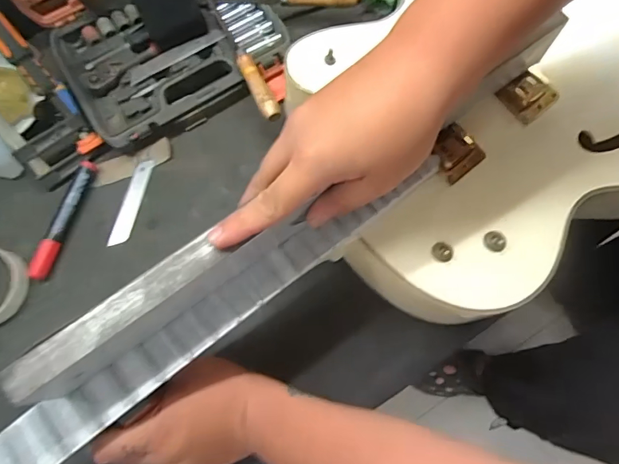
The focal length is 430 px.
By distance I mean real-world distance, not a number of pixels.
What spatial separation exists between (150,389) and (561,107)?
1.405 feet

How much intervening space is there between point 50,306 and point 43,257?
0.173 feet

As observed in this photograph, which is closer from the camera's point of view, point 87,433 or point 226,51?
point 87,433

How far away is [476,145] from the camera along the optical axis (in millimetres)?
373

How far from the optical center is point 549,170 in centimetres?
37.7

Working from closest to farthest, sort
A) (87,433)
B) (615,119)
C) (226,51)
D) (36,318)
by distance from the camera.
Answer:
(87,433)
(615,119)
(36,318)
(226,51)

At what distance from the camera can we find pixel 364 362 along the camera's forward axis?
42.9 cm

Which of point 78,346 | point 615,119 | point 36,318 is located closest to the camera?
point 78,346

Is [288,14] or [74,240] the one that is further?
[288,14]

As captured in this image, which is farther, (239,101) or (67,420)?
(239,101)

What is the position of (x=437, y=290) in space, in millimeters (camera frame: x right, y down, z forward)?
(102, 47, 342)

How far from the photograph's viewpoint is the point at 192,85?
0.50 meters

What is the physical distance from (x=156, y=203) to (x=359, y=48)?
0.920 ft

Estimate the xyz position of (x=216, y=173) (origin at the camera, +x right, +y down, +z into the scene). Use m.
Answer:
(-0.111, -0.069, 0.508)

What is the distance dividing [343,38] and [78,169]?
0.32 metres

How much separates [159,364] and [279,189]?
168mm

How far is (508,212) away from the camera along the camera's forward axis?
368 millimetres

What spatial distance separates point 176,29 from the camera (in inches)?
20.55

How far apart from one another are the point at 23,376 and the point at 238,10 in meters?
0.45

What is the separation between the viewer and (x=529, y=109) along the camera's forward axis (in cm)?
38.6

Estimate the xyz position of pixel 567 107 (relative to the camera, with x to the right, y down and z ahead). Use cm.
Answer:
(23.8, -11.5, 39.4)

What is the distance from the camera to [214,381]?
36.6 cm

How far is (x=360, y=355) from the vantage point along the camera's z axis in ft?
1.41
